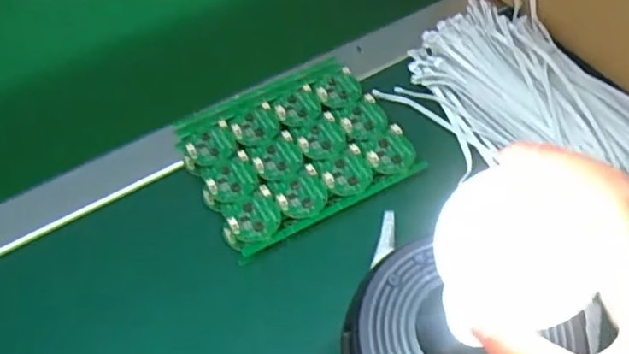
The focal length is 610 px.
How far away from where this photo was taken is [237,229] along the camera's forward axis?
394 mm

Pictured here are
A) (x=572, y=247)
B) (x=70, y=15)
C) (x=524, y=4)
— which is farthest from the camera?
(x=70, y=15)

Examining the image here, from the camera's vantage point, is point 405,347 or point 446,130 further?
point 446,130

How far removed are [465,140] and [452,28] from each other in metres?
0.090

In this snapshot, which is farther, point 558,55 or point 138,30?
point 138,30

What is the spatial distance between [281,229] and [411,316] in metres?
0.143

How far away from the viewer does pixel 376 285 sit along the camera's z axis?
28.0cm

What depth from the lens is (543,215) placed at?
223 mm

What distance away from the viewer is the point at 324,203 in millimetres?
406

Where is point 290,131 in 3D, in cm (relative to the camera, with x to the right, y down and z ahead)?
(-1.7, -3.3, 44.2)

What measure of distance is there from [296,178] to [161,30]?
67.0 cm

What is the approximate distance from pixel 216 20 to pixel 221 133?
0.695 m

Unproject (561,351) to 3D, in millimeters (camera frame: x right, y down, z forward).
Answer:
(86, 61, 213)

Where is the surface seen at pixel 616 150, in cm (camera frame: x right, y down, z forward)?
(19.8, -1.7, 39.8)

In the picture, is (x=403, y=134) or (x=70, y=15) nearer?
(x=403, y=134)

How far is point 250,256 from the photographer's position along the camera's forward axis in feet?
1.288

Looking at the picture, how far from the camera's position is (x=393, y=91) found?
1.549 feet

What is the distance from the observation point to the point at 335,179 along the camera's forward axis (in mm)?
413

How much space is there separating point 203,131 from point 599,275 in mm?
299

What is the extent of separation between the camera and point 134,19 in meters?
0.952

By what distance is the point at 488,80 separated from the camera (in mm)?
449

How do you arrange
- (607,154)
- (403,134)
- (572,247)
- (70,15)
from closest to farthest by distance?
(572,247) → (607,154) → (403,134) → (70,15)

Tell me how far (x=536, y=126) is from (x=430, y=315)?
208mm
